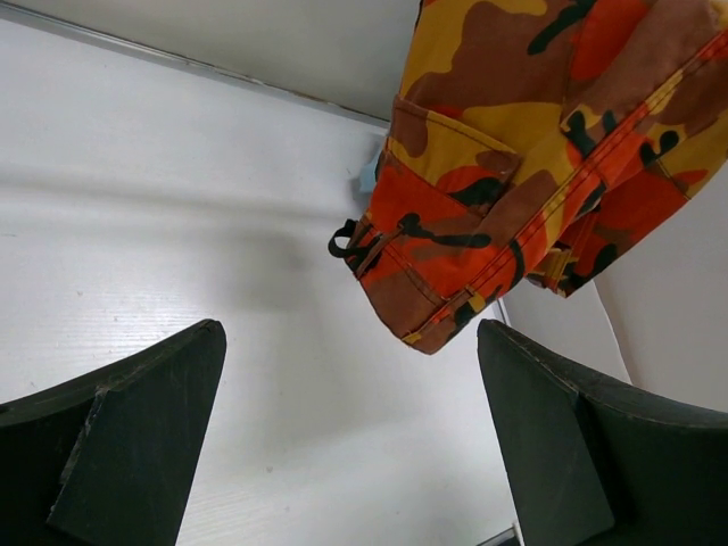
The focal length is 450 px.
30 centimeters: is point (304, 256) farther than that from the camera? Yes
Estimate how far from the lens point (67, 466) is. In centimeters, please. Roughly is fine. 7
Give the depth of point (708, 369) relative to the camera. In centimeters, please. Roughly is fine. 68
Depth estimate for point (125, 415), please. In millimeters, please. 88
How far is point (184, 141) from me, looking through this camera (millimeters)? 581
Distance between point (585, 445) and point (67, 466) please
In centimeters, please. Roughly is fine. 9
